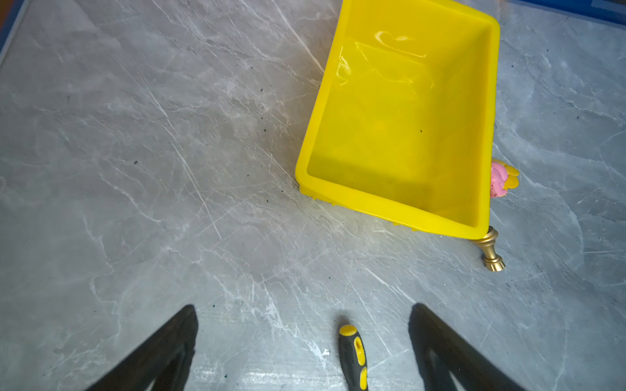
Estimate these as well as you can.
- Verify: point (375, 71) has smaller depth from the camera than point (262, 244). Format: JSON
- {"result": false}
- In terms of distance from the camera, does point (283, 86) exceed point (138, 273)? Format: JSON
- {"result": true}
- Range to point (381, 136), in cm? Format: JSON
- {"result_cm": 28.2}
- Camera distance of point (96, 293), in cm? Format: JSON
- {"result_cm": 21.7}
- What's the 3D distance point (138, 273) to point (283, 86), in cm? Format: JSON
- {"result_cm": 25.7}
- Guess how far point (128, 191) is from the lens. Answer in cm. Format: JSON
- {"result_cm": 23.9}
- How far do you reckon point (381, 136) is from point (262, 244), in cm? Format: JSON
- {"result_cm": 19.3}
